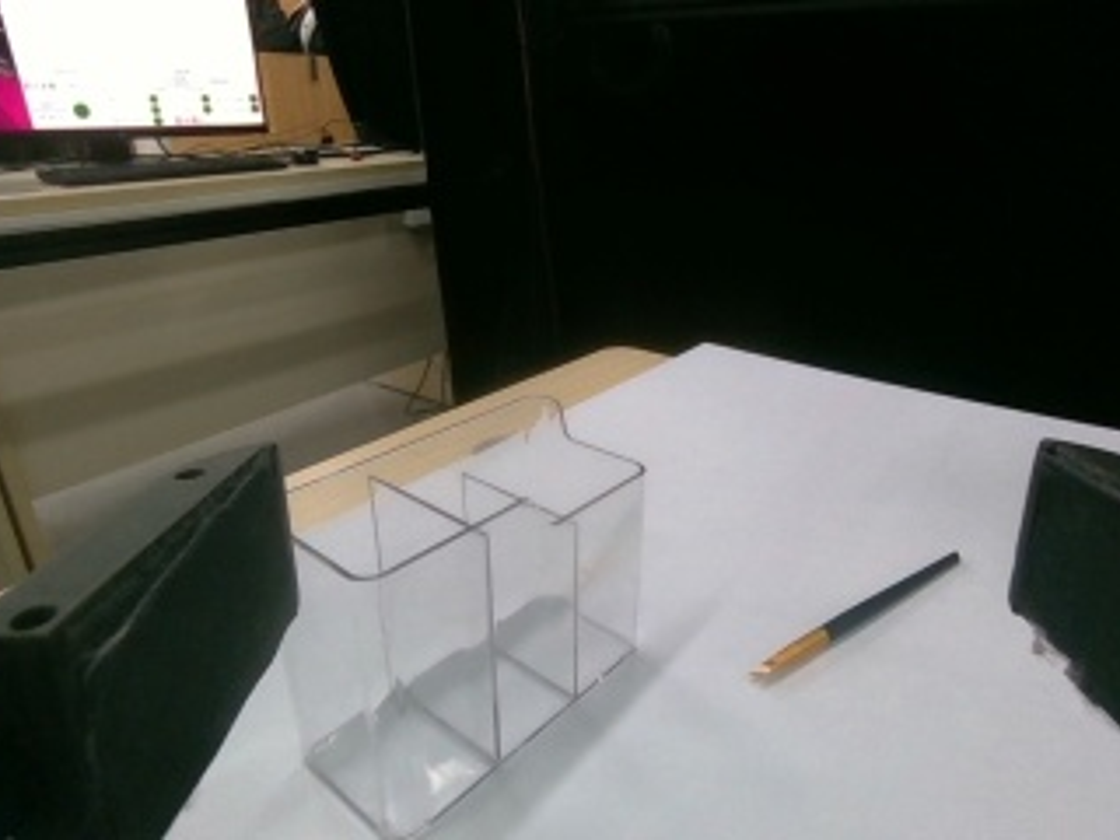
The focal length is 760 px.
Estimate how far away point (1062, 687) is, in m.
0.30
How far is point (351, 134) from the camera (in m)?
2.13
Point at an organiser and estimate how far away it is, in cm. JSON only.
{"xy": [467, 537], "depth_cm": 21.8}
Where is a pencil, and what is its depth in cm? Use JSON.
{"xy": [852, 621], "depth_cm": 32.9}
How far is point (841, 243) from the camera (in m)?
1.26
